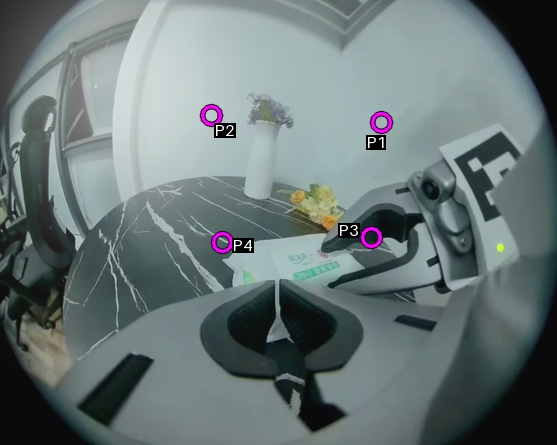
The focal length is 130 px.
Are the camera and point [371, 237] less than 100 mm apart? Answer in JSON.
{"result": false}
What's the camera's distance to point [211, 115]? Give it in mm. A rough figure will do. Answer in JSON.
{"result_mm": 441}
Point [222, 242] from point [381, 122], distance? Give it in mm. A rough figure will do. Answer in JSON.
{"result_mm": 656}
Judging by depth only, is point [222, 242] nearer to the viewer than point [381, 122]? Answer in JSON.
{"result": true}
